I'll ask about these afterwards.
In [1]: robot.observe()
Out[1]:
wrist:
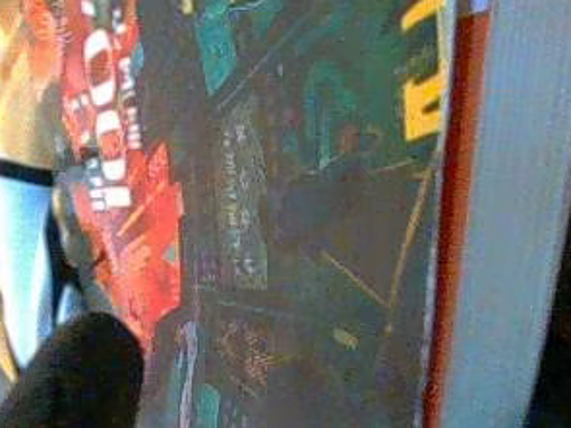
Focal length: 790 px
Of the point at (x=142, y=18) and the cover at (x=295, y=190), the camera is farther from the point at (x=142, y=18).
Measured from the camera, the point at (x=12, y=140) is 11 in away.
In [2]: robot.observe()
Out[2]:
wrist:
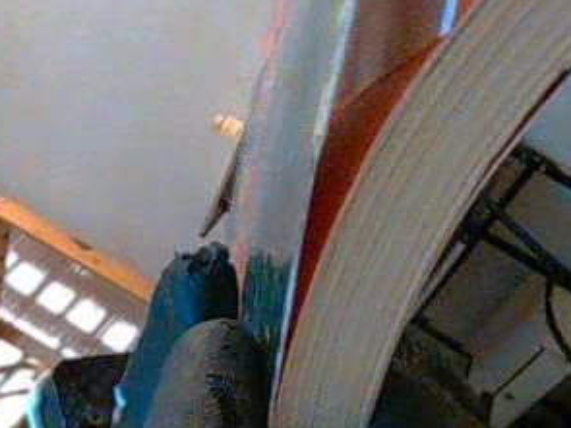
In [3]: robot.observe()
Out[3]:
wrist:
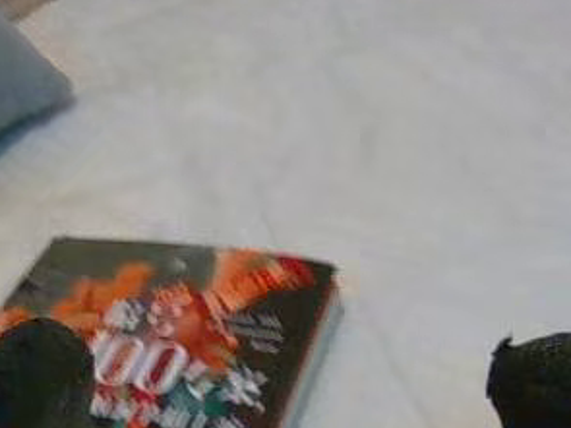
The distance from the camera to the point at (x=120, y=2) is 25 in.
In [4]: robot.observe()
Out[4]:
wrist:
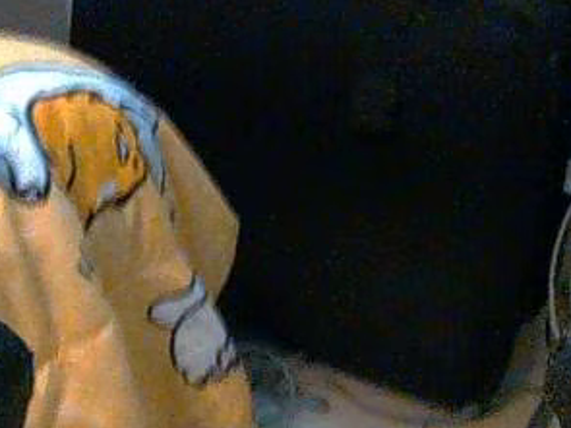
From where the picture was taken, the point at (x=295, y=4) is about 40 in away.
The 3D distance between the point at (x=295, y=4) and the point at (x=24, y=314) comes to 23 in.
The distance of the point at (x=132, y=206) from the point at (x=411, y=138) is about 17 in.
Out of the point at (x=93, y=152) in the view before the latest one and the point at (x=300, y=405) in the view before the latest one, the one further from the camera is the point at (x=93, y=152) in the view before the latest one.
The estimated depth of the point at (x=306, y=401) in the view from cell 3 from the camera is 11 in.
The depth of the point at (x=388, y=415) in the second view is 3 in.
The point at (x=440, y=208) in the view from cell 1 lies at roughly 3 in from the camera.
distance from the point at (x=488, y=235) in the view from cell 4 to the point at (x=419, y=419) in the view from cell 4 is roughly 13 in
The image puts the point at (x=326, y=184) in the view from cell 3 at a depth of 16 in.
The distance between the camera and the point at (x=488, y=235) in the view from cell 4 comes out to 40 in.
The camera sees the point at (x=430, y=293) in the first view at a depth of 3 in.
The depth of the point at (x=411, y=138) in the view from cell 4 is 39 in.
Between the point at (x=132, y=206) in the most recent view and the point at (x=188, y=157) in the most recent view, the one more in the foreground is the point at (x=132, y=206) in the most recent view.
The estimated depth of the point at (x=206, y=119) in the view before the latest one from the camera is 18 in.
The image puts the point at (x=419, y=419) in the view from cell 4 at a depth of 46 in.
